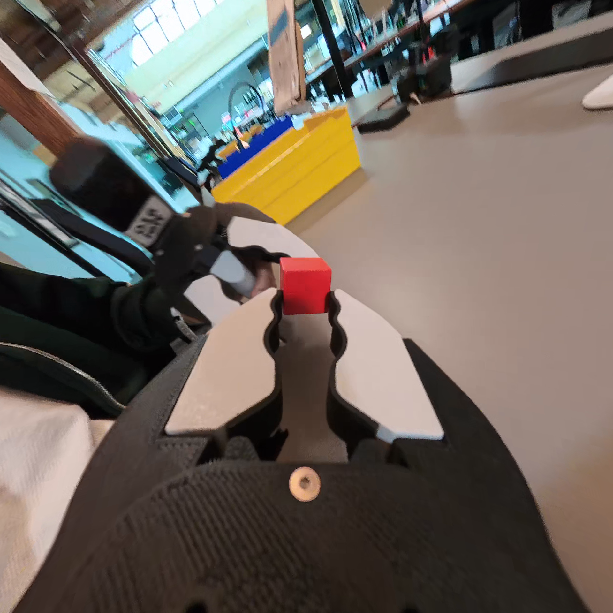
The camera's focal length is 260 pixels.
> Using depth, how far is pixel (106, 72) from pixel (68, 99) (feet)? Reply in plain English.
~3.2 ft
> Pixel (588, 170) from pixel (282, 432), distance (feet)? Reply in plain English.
Best guess: 1.2 ft.
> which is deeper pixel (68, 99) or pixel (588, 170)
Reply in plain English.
Pixel (68, 99) is the more distant one.
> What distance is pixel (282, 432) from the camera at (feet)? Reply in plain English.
It's 0.7 ft away.
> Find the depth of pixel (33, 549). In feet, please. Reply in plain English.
Pixel (33, 549) sits about 0.6 ft away.
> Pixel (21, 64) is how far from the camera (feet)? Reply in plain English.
Roughly 4.2 ft from the viewpoint.
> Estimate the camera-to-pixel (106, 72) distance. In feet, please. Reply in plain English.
It's 14.5 ft away.
